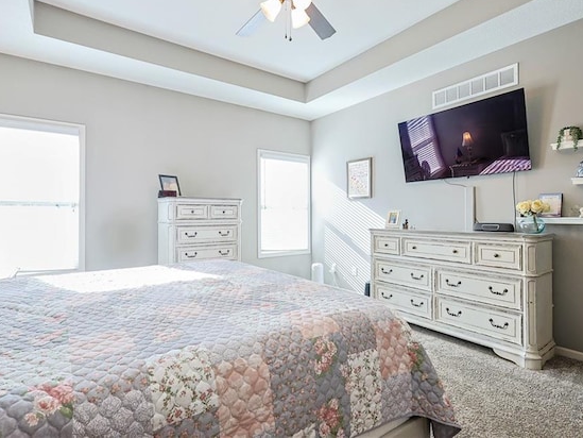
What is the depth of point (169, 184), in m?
3.905
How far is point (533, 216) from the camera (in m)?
2.687
